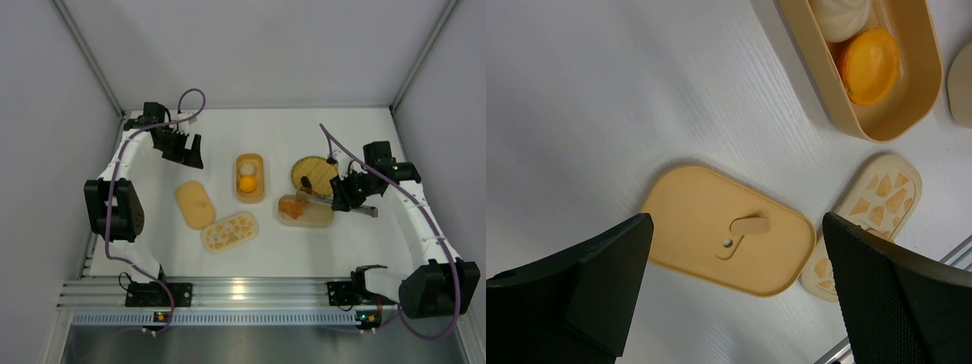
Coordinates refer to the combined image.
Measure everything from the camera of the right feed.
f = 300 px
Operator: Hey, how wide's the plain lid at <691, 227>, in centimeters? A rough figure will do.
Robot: 10
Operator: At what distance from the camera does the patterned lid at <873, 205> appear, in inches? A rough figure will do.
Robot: 13
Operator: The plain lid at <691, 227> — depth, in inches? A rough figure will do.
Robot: 11
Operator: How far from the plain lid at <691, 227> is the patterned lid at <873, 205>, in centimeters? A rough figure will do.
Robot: 21
